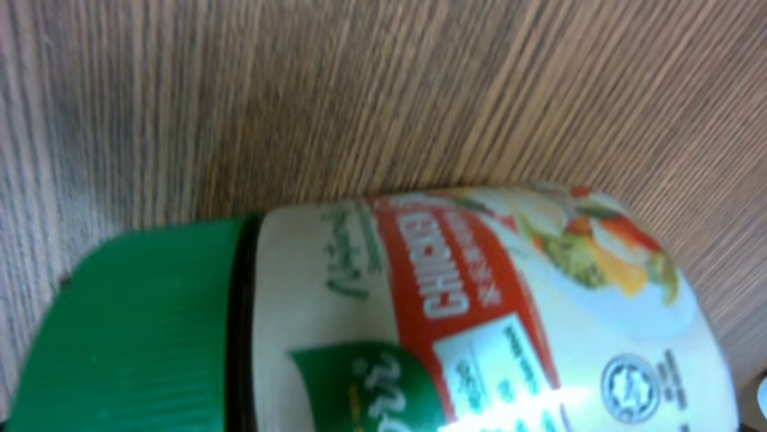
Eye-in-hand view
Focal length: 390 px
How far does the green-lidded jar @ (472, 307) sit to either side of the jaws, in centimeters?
The arm's lateral step to align the jaws with the green-lidded jar @ (472, 307) is 1.5 centimeters to the right.

